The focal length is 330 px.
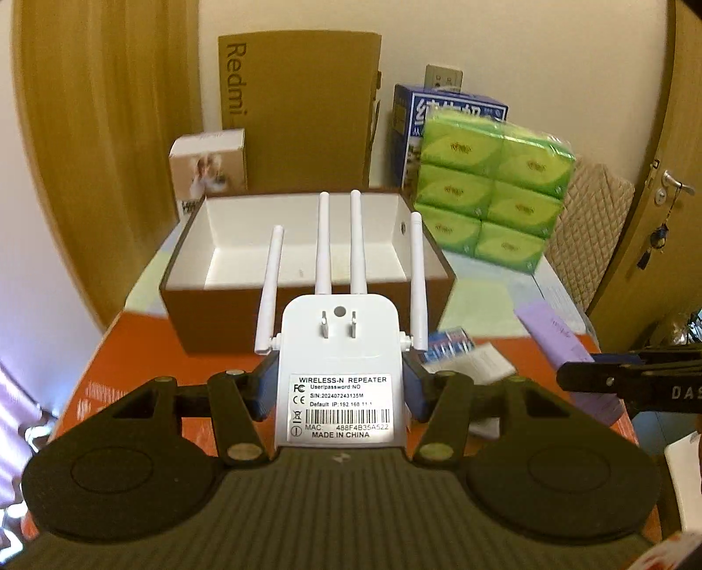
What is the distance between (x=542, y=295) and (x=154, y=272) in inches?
27.54

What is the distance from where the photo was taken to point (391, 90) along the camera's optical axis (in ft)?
2.04

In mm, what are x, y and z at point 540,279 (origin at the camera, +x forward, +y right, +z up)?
(555, 386, -2)

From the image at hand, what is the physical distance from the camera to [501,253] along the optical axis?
56.2 cm

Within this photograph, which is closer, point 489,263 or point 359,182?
point 489,263

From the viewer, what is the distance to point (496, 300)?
19.97 inches

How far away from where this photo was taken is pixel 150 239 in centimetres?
52.7

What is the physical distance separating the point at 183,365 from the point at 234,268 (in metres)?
0.20

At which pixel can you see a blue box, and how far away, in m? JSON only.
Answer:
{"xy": [409, 130], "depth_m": 0.564}

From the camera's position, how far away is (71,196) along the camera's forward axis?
0.31m

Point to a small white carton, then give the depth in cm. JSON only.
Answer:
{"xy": [210, 167], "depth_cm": 50.2}

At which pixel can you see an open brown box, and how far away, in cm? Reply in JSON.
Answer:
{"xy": [303, 262], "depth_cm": 55.4}

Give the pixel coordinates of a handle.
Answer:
[671,184]

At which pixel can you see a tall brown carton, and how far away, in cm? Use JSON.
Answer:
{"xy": [303, 109], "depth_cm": 56.8}

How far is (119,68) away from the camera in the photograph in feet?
1.08

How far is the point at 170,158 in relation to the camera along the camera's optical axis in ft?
1.55

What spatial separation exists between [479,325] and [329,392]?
0.40 meters

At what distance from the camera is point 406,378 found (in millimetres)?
124

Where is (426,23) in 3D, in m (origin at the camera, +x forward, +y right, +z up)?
(0.529, 0.182, 0.550)

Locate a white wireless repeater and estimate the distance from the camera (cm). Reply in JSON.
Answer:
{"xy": [340, 347], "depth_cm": 13.6}

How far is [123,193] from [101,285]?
0.15 meters

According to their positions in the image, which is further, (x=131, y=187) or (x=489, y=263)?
(x=489, y=263)

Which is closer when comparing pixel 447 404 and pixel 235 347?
pixel 447 404
